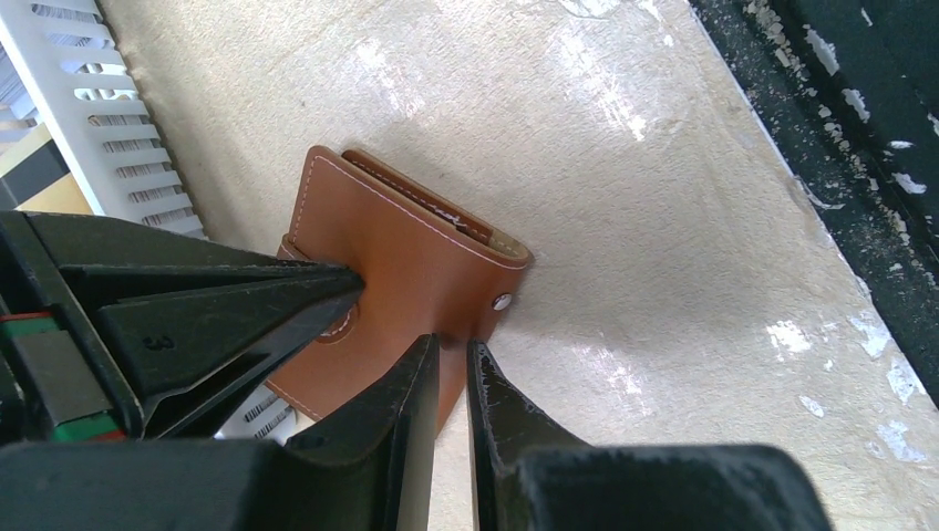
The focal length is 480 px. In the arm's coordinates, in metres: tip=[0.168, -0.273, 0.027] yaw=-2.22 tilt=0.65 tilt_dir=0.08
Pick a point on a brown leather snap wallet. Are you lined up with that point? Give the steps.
Brown leather snap wallet: pixel (441, 266)
Going straight down, the gripper lands at: (477, 323)
Gap right in the picture ≈ -0.005 m
Gap up in the picture ≈ 0.025 m
Picture right, in the arm's axes = (cos(yaw), sin(yaw)) = (cos(-2.22), sin(-2.22)) = (-0.605, -0.797)
Picture up, in the arm's axes = (-sin(yaw), cos(yaw)) = (0.797, -0.605)
Move = gap right × picture right + gap up × picture up = -0.005 × (-0.605, -0.797) + 0.025 × (0.797, -0.605) = (0.023, -0.011) m
Target = tip + move = (0.168, -0.273) + (0.023, -0.011) = (0.191, -0.284) m
Length of the move = √(0.023² + (-0.011)²) = 0.025 m
Lined up (within 0.02 m)? 0.025 ≥ 0.02, so no
